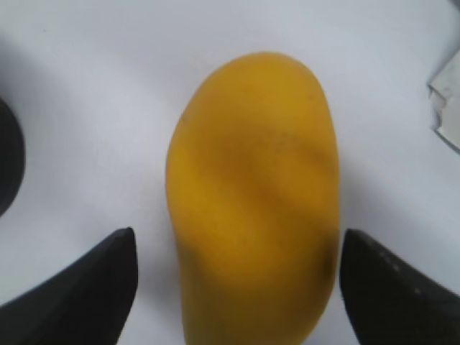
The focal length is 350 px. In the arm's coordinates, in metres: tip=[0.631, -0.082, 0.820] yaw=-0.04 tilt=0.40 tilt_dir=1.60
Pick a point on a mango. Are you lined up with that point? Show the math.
Mango: at (248, 242)
Spot straight below the gripper: (236, 252)
Offset right in the picture ≈ 0.004 m
Offset up in the picture ≈ 0.005 m
Picture right, in the arm's axes = (cos(yaw), sin(yaw)) = (cos(-0.04), sin(-0.04)) = (0.999, -0.040)
Picture up, in the arm's axes = (-sin(yaw), cos(yaw)) = (0.040, 0.999)
Move = offset right × picture right + offset up × picture up = 0.004 × (0.999, -0.040) + 0.005 × (0.040, 0.999) = (0.004, 0.005) m
Target = tip + move = (0.631, -0.082) + (0.004, 0.005) = (0.635, -0.077) m
Distance to move = √(0.004² + 0.005²) = 0.006 m
Lined up (within 0.02 m)? 0.006 < 0.02, so yes
